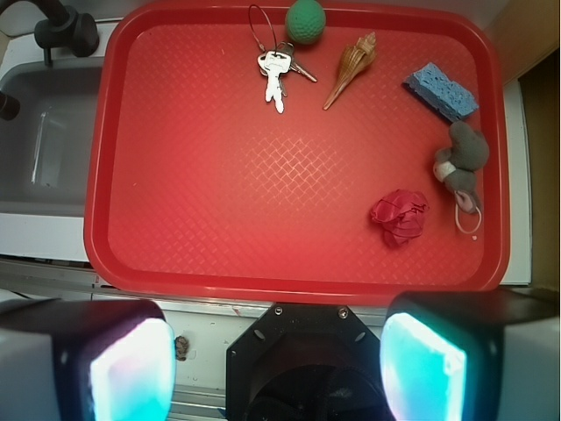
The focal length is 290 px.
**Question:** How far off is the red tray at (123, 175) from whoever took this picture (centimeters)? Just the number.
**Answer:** 29.1

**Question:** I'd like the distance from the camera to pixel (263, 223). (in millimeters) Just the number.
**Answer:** 281

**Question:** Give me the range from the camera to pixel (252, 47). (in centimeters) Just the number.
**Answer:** 29.8

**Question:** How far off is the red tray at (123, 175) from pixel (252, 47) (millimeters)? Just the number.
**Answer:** 190

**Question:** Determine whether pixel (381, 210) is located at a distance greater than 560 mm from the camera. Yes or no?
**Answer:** No

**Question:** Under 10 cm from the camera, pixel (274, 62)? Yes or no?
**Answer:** No

